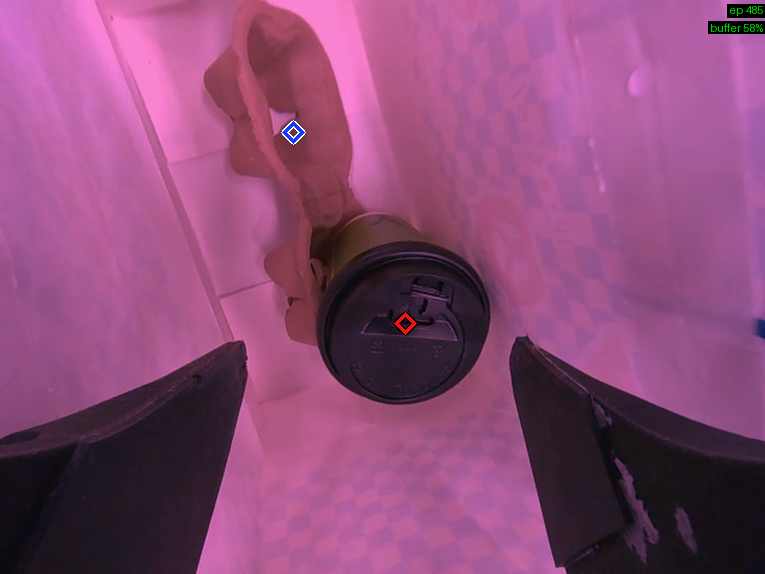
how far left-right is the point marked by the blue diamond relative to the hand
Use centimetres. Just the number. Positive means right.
-5.5

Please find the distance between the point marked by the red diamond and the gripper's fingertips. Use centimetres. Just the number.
8.1

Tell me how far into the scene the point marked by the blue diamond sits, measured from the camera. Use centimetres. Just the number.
29.3

